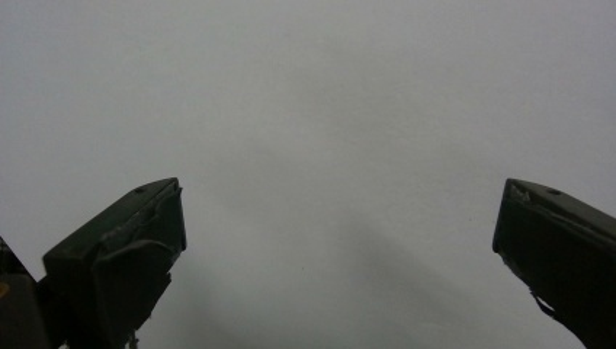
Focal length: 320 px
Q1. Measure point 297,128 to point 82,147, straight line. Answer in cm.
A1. 12.8

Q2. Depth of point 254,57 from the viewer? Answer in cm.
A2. 19.7

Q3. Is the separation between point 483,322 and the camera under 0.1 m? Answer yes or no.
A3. no

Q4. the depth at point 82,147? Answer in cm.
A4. 18.5

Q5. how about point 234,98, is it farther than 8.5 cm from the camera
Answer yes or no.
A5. yes

